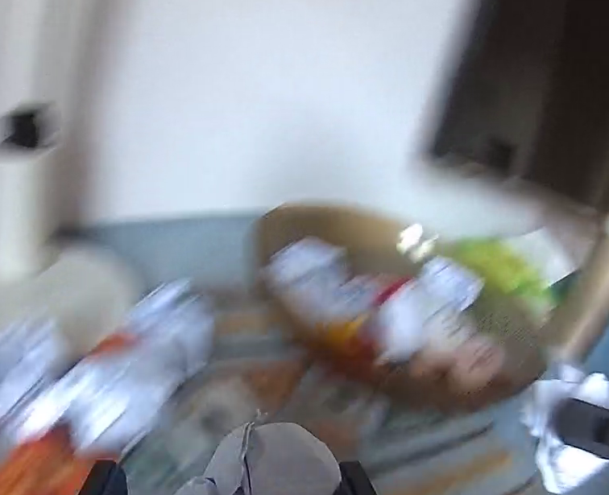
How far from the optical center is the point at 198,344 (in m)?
0.309

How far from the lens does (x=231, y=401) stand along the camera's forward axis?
0.295m

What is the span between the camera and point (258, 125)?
18.69 inches

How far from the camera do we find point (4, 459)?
0.201 meters

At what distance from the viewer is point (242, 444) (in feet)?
0.375

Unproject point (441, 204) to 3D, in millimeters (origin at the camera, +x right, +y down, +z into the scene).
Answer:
(189, -63, 668)

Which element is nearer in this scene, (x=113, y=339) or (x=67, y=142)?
(x=113, y=339)

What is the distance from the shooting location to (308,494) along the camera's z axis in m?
0.105

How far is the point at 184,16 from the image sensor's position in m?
0.384

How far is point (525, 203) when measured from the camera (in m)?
0.767

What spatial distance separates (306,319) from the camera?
312 mm

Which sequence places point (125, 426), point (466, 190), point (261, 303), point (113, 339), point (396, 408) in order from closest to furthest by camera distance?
point (125, 426) < point (113, 339) < point (396, 408) < point (261, 303) < point (466, 190)

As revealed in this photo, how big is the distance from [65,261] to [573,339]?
1.883ft

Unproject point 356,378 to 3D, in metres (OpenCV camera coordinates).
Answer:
(0.035, 0.085, 0.318)

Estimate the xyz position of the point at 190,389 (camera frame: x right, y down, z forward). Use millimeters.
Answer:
(-74, 93, 309)

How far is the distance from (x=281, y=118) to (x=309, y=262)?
0.598 feet

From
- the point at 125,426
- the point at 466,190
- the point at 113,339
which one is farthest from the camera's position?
the point at 466,190

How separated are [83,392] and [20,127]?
7.43 inches

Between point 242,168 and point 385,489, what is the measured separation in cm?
32.9

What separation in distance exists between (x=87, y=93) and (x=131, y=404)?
27.1 cm

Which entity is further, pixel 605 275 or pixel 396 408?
pixel 605 275

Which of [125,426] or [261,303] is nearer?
[125,426]

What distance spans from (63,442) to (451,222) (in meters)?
0.603
